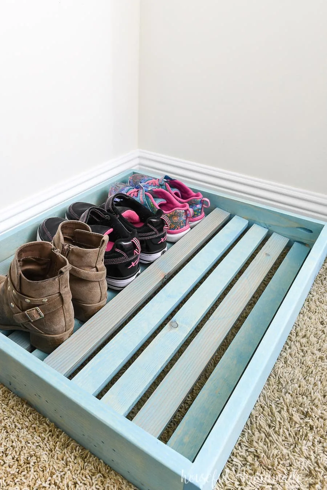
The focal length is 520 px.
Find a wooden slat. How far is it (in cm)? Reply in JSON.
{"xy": [235, 359], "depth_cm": 83.8}
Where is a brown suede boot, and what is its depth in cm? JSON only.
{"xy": [84, 266], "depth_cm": 81.9}
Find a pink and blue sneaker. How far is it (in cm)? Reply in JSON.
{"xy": [175, 192], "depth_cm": 110.6}
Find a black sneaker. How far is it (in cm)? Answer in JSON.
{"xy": [115, 247], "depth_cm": 89.8}
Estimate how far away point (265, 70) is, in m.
1.077
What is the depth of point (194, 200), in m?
1.107
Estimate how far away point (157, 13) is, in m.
1.149
